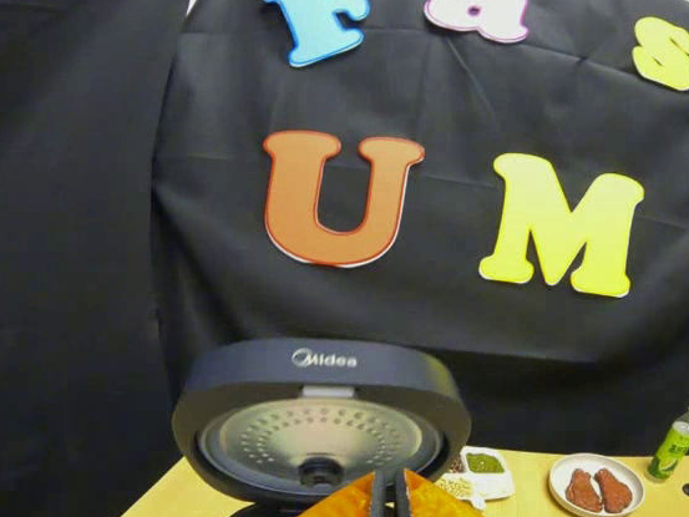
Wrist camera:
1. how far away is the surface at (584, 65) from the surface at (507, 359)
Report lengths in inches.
approximately 28.7in
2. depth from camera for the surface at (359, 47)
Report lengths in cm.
approximately 73.5cm
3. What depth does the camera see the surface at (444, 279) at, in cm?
approximately 74.3cm
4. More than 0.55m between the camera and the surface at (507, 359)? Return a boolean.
true
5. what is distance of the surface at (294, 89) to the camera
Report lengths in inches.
approximately 30.2in
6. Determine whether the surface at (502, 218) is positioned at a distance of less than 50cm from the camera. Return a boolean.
false
